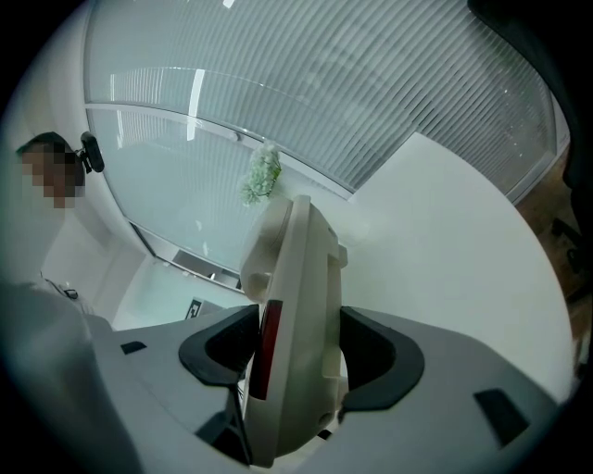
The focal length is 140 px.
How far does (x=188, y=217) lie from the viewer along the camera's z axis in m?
0.662

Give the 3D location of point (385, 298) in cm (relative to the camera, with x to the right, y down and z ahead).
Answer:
(14.1, 9.9, 18.9)

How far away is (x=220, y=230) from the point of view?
28.03 inches

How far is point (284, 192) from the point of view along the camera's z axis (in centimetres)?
23.4

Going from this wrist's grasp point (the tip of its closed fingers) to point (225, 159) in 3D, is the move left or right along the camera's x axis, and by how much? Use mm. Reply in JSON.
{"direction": "left", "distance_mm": 238}

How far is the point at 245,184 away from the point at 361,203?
11.04 inches

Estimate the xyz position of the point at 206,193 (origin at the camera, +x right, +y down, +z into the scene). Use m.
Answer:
(-0.393, -0.187, 0.532)

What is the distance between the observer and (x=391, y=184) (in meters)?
0.258

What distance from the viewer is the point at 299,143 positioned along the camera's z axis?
1.167 feet

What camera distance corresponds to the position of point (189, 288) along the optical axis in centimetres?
151.5

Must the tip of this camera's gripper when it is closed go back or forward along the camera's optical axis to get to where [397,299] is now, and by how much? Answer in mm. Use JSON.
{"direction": "forward", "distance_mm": 65}

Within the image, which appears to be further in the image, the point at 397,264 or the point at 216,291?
the point at 216,291

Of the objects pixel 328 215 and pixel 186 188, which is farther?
pixel 186 188

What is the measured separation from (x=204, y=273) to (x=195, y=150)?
1797 millimetres

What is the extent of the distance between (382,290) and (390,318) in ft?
0.528

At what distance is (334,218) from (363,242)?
0.090 meters

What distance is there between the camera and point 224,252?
87.9 cm

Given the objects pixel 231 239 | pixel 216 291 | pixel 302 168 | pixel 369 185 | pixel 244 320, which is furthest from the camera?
pixel 216 291

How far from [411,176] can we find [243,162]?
0.473 meters

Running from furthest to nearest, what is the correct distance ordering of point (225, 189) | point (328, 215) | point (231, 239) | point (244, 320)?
point (231, 239), point (225, 189), point (328, 215), point (244, 320)

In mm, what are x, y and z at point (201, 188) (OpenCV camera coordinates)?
(-407, -204, 515)

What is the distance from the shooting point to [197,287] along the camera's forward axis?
1569 millimetres

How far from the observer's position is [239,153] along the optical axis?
0.399 m

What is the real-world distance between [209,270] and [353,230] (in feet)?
6.728

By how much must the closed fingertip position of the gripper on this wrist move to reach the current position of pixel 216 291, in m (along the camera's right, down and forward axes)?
(-1.071, 0.688, 1.551)

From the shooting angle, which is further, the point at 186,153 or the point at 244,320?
the point at 186,153

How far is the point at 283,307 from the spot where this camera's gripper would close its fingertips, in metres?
0.033
